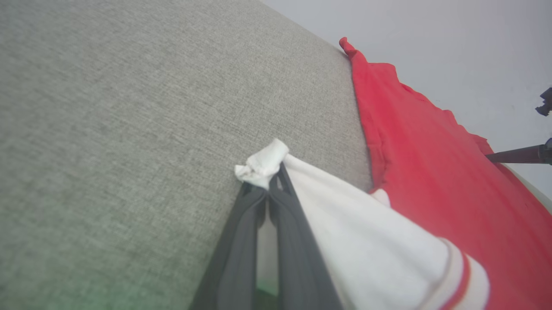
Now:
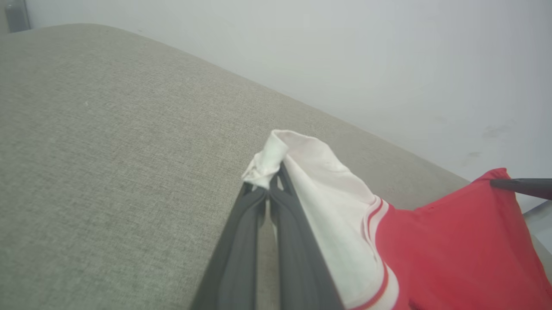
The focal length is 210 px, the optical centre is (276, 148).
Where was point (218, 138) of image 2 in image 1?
[262, 78]
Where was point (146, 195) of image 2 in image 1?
[145, 149]
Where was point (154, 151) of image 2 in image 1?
[166, 80]
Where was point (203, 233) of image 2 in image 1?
hidden
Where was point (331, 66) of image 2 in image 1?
[392, 20]
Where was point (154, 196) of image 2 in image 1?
[158, 152]
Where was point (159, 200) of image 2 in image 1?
[167, 161]
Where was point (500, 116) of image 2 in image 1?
out of view
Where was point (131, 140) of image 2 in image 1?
[131, 58]
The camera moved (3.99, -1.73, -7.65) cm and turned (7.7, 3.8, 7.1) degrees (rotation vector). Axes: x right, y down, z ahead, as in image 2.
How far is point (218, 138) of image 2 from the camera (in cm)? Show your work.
In image 1: (262, 78)
Lens distortion: small
With the camera's turn undone = (262, 78) rotated by (-7.7, -3.8, -7.1) degrees = (242, 111)
Shift in y = 111 − 138 = -27 px
Pixels from centre = 111 − 148 = -37 px
Depth = (focal length × move down − pixels from centre × move ahead) ÷ shift = (210 × (-1.73) − (-37) × (-7.65)) ÷ (-27) = (-363.3 − 283.05) ÷ (-27) = -646.35 ÷ (-27) = 23.9 cm
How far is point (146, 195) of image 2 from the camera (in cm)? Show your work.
In image 1: (145, 149)
Lens distortion: small
With the camera's turn undone = (145, 149) rotated by (-7.7, -3.8, -7.1) degrees = (126, 196)
Shift in x = 126 − 146 = -20 px
Pixels from centre = 126 − 276 = -150 px
Depth = (focal length × move right − pixels from centre × move ahead) ÷ shift = (210 × 3.99 − (-150) × (-7.65)) ÷ (-20) = (837.9 − 1147.5) ÷ (-20) = -309.6 ÷ (-20) = 15.5 cm
